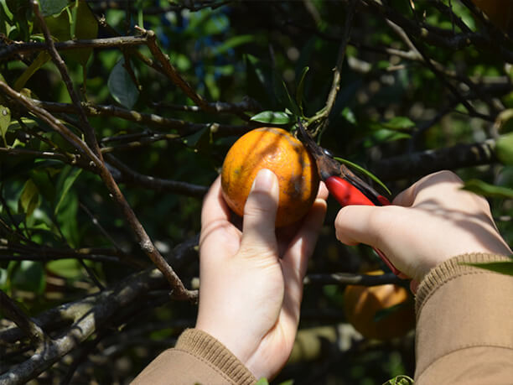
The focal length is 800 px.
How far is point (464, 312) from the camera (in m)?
0.496
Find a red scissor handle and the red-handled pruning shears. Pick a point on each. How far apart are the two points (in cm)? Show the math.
Red scissor handle: at (357, 199), depth ≈ 58.6 cm
Red-handled pruning shears: at (344, 184), depth ≈ 58.6 cm
Gap across the image ≈ 1.4 cm
Depth gap = 58.6 − 58.6 = 0.0 cm
Distance = √(gap across the image² + depth gap²) = √(1.4² + 0.0²) = 1.4 cm
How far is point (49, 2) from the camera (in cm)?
53.5
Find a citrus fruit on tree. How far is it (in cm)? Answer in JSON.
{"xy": [278, 163], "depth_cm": 58.2}
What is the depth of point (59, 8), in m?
0.535
